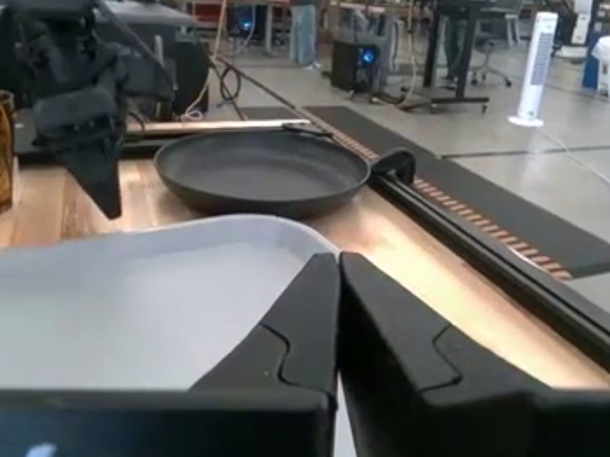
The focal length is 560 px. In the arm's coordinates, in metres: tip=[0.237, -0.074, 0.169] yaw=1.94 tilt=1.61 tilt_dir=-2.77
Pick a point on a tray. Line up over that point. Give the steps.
Tray: at (108, 312)
Where the gripper would land: below the picture
Offset right in the picture: about -0.131 m
Offset up in the picture: about 0.263 m
Picture right, in the arm's axes = (cos(yaw), sin(yaw)) = (cos(1.94), sin(1.94)) = (-0.361, 0.933)
Picture up, in the arm's axes = (-sin(yaw), cos(yaw)) = (-0.933, -0.361)
Move = offset right * picture right + offset up * picture up = -0.131 * (-0.361, 0.933) + 0.263 * (-0.933, -0.361) = (-0.198, -0.217) m
Goal = tip + move = (0.237, -0.074) + (-0.198, -0.217) = (0.039, -0.291) m
Distance to move = sqrt((-0.198)^2 + (-0.217)^2) = 0.294 m
Lined up before moving (within 0.02 m)? 0.294 >= 0.02, so no
